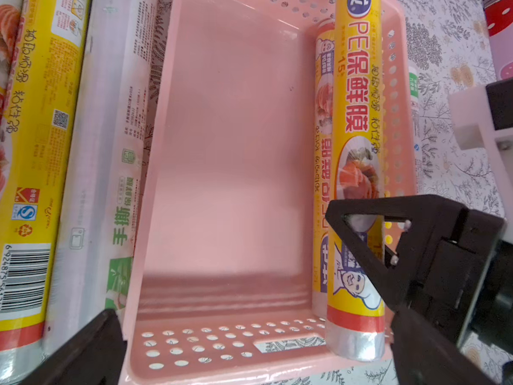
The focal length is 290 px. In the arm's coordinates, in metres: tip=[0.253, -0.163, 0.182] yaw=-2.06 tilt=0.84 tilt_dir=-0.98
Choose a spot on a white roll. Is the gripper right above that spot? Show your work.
White roll: pixel (99, 213)
Spot straight below the gripper: (168, 268)
Offset right in the picture ≈ -0.054 m
Offset up in the picture ≈ 0.038 m
Picture right, in the arm's axes = (cos(yaw), sin(yaw)) = (cos(-2.06), sin(-2.06)) = (-0.470, -0.883)
Picture up, in the arm's axes = (-sin(yaw), cos(yaw)) = (0.883, -0.470)
Move = offset right × picture right + offset up × picture up = -0.054 × (-0.470, -0.883) + 0.038 × (0.883, -0.470) = (0.059, 0.030) m
Goal = tip + move = (0.253, -0.163) + (0.059, 0.030) = (0.312, -0.133) m
Length of the move = √(0.059² + 0.030²) = 0.066 m
Lined up (within 0.02 m)? 0.066 ≥ 0.02, so no
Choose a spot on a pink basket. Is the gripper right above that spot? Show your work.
Pink basket: pixel (227, 329)
Spot straight below the gripper: (168, 268)
Offset right in the picture ≈ 0.044 m
Offset up in the picture ≈ -0.043 m
Picture right, in the arm's axes = (cos(yaw), sin(yaw)) = (cos(-2.06), sin(-2.06)) = (-0.470, -0.883)
Picture up, in the arm's axes = (-sin(yaw), cos(yaw)) = (0.883, -0.470)
Move = offset right × picture right + offset up × picture up = 0.044 × (-0.470, -0.883) + (-0.043) × (0.883, -0.470) = (-0.059, -0.019) m
Goal = tip + move = (0.253, -0.163) + (-0.059, -0.019) = (0.194, -0.182) m
Length of the move = √((-0.059)² + (-0.019)²) = 0.062 m
Lined up (within 0.02 m)? 0.062 ≥ 0.02, so no
